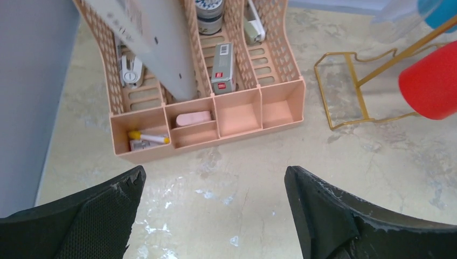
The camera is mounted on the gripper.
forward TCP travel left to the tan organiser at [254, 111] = 25 centimeters
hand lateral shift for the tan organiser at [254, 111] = 5 centimeters right
